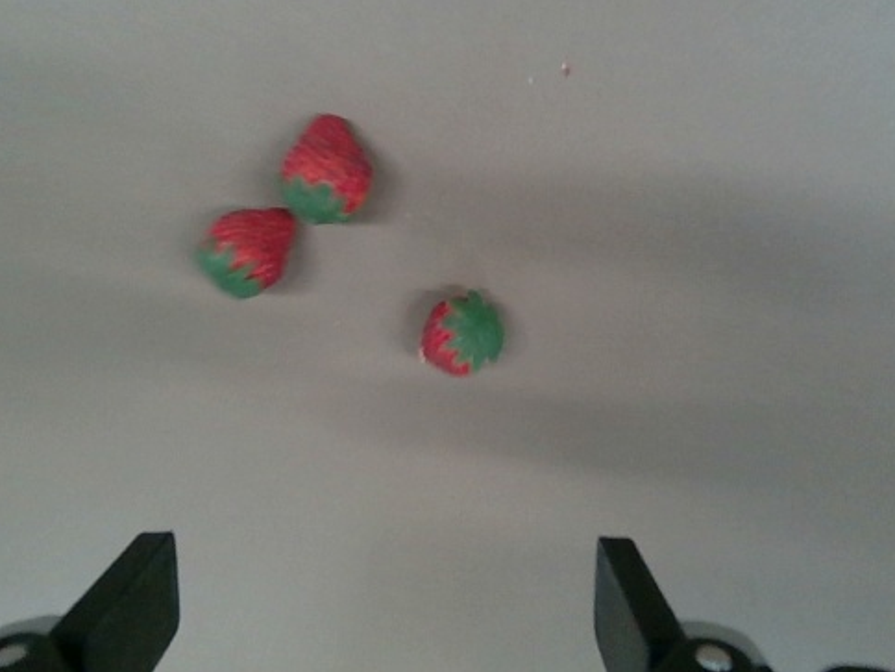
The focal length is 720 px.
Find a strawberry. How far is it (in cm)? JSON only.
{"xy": [328, 167], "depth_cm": 24.1}
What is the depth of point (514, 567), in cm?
32.6
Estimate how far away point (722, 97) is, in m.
0.251
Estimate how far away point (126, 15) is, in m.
0.247
